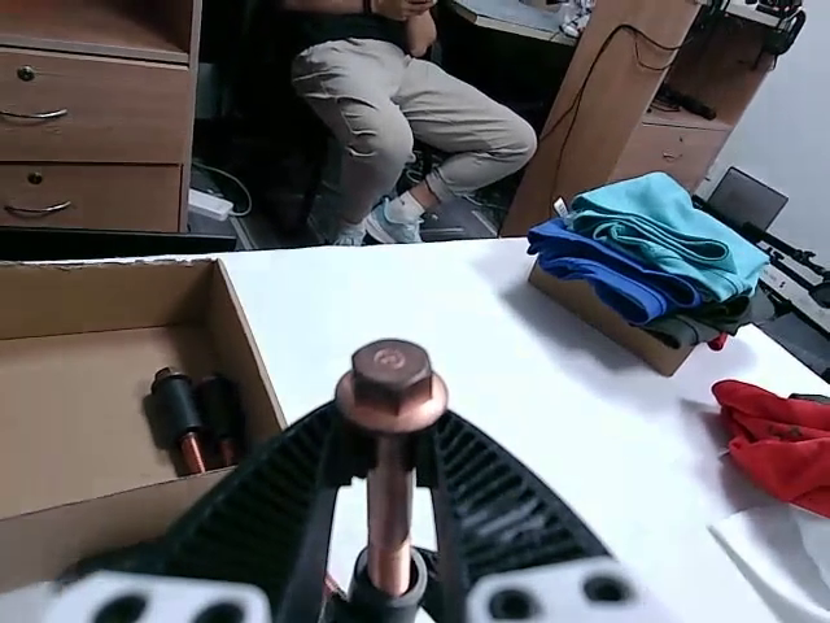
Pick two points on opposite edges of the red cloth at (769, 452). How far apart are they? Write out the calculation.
Physical size ≈ 6.2 cm
Endpoints: (761, 487), (784, 399)
Size in the image = √((784 − 761)² + (487 − 399)²) = 91 px
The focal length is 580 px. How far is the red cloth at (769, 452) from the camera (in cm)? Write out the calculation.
Depth = focal length × physical size ÷ size in the image = 580 × 6.2 ÷ 91 = 39.5 cm
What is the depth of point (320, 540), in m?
0.097
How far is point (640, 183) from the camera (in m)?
0.575
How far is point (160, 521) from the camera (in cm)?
25.3
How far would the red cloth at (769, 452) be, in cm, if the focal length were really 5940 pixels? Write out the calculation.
Depth = focal length × physical size ÷ size in the image = 5940 × 6.2 ÷ 91 = 404.7 cm
